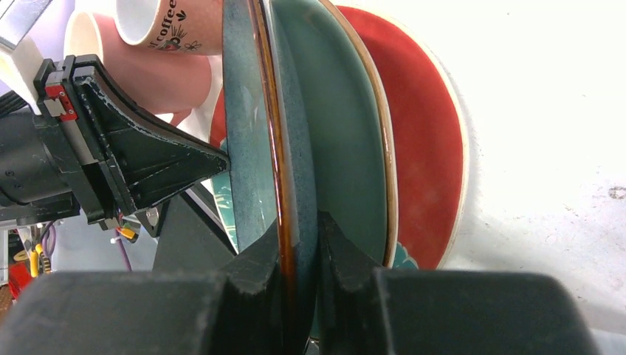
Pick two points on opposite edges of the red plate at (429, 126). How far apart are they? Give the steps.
Physical size ≈ 14.0 cm
Edge pixels: (390, 22), (448, 248)
Apparent size = sqrt((448 - 390)^2 + (248 - 22)^2) = 233 px
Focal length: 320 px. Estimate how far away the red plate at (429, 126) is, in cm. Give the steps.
Depth = focal length * physical size / apparent size = 320 * 14.0 / 233 = 19.2 cm
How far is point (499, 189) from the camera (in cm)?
17.5
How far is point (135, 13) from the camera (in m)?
0.232
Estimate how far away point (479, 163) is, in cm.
18.0
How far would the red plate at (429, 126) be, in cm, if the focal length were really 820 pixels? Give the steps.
Depth = focal length * physical size / apparent size = 820 * 14.0 / 233 = 49.3 cm
